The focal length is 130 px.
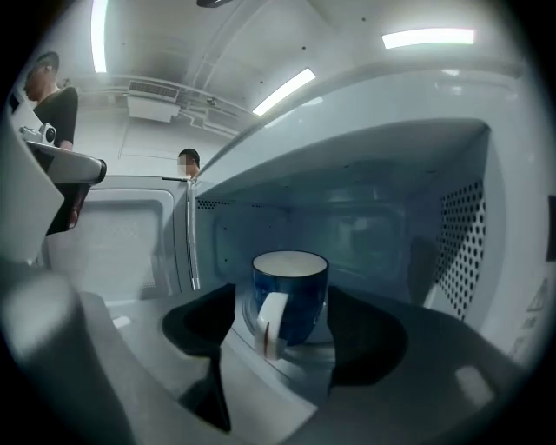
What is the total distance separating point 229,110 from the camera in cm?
237.1

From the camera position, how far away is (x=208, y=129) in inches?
88.90

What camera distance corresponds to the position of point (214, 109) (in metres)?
2.09

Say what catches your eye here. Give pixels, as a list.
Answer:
- dark blue cup (291, 296)

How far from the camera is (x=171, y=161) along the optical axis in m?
2.17

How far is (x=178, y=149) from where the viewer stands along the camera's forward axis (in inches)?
87.89

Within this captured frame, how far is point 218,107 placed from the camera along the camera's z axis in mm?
2127

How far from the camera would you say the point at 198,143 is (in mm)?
2522
